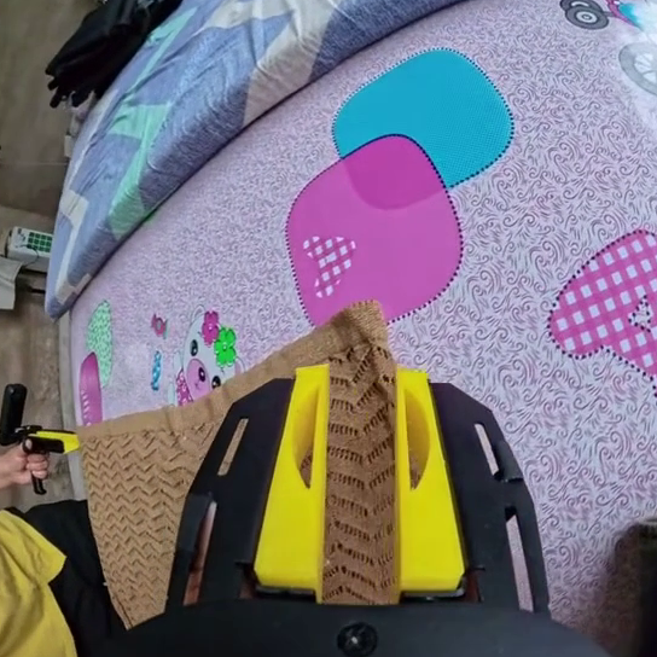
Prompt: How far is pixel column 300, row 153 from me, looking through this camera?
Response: Pixel column 300, row 153 sits 32.8 cm from the camera.

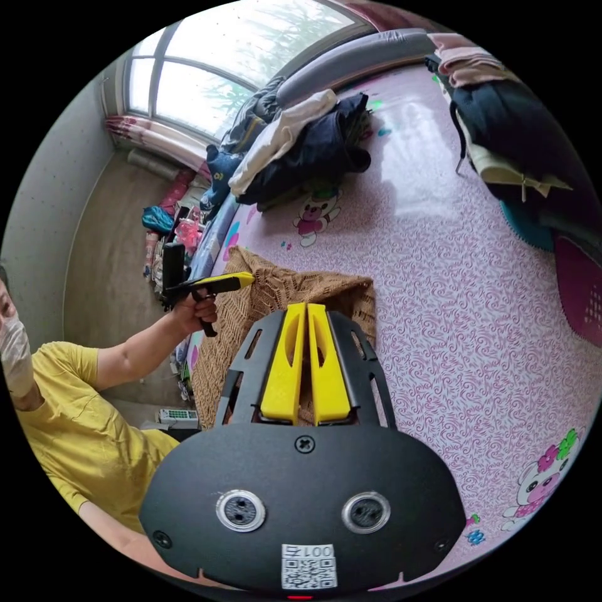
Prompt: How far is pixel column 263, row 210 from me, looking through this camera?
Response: Pixel column 263, row 210 sits 51.0 cm from the camera.

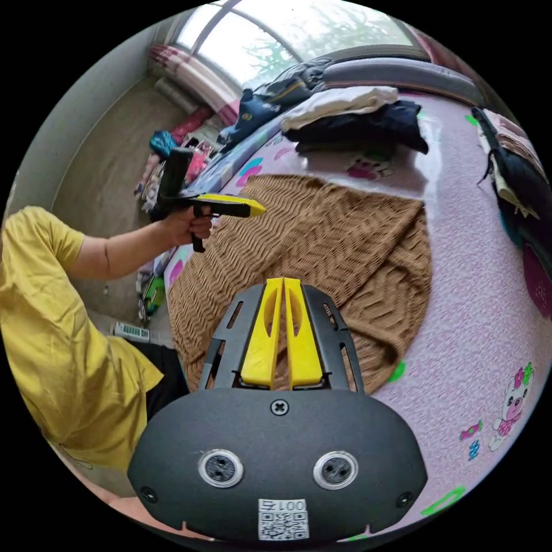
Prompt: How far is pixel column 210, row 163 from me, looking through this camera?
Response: Pixel column 210, row 163 sits 107.1 cm from the camera.

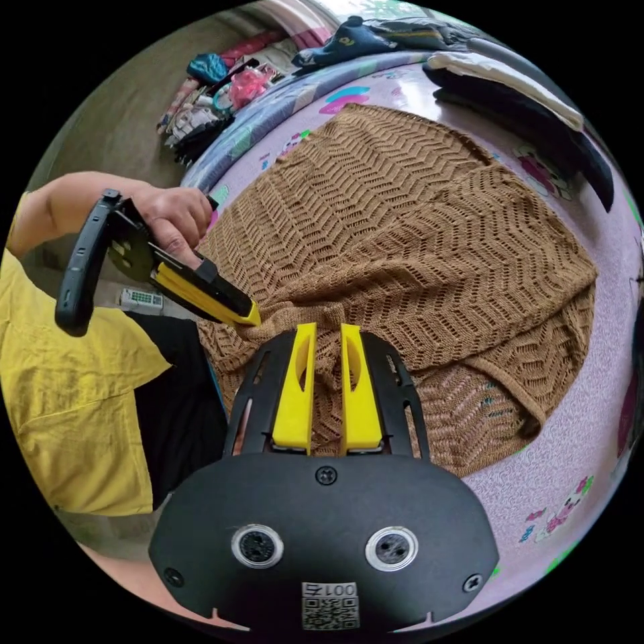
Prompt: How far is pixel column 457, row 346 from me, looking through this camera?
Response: Pixel column 457, row 346 sits 14.6 cm from the camera.

